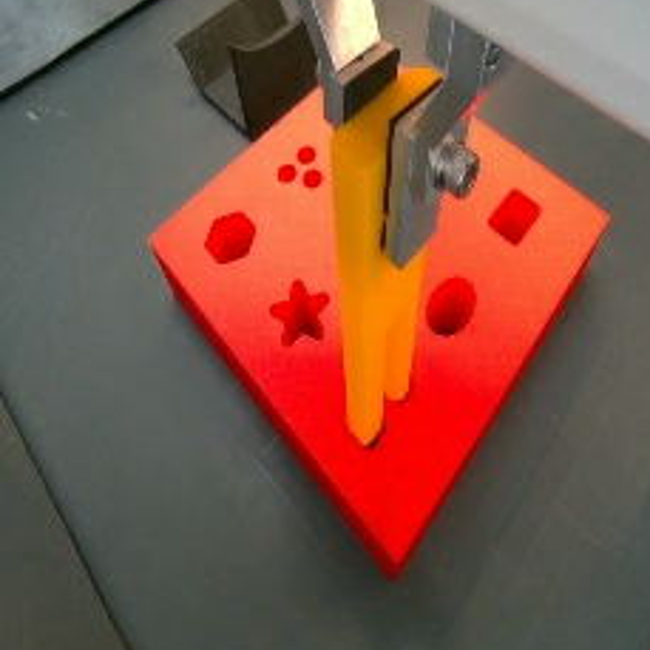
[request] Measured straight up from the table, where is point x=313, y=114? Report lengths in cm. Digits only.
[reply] 4.8
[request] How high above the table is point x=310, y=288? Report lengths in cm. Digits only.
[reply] 4.9
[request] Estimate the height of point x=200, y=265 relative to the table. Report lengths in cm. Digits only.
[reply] 4.8
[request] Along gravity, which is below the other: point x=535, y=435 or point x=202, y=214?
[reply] point x=535, y=435
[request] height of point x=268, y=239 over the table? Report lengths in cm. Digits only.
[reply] 4.8
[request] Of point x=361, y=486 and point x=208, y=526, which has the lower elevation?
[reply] point x=208, y=526
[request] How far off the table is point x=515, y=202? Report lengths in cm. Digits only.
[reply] 4.1
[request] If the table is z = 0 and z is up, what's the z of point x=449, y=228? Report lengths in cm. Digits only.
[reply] 4.9
